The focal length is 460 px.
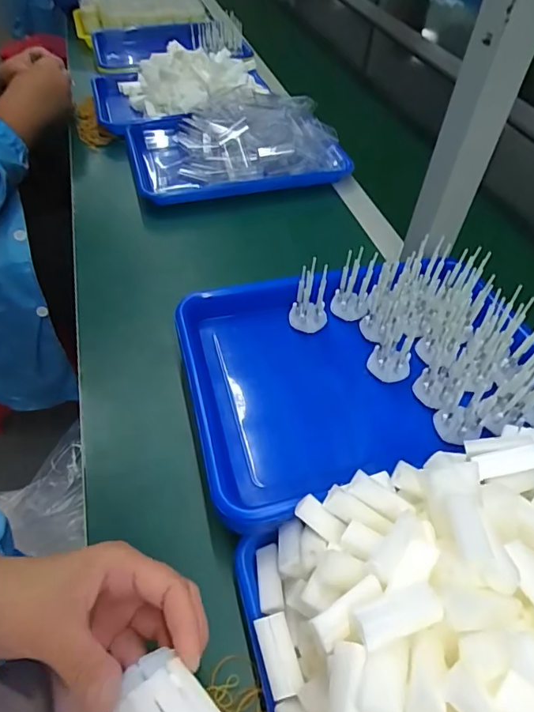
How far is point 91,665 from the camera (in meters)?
0.212

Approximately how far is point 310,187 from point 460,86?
1.004 ft

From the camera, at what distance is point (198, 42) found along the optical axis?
3.434 ft

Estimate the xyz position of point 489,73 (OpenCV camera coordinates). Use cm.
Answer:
(19.4, -24.6, 41.6)

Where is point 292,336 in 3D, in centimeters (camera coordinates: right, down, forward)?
(2.7, -2.1, 50.1)

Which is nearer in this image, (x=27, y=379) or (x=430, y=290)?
(x=430, y=290)

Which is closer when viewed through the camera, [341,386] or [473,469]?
[473,469]

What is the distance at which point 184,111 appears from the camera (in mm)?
811

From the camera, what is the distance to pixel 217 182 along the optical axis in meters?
0.696

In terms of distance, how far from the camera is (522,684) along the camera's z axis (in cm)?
21.8

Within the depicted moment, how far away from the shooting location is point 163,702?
0.674 ft

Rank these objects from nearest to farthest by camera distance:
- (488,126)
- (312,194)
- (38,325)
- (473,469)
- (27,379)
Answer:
(473,469)
(488,126)
(312,194)
(38,325)
(27,379)

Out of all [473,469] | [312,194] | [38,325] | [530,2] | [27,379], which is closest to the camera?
[473,469]

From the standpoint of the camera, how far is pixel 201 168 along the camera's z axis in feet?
2.386

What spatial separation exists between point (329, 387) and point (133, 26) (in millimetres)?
1160

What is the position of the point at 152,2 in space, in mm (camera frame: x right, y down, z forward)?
(-296, -906, 1203)

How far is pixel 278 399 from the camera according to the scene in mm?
518

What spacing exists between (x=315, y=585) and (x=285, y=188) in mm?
602

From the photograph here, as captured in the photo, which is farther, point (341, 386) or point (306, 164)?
point (306, 164)

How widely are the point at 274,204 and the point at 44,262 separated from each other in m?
0.506

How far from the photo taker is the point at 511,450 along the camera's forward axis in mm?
332

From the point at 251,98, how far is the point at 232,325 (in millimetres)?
501

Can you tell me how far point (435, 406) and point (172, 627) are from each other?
288 mm
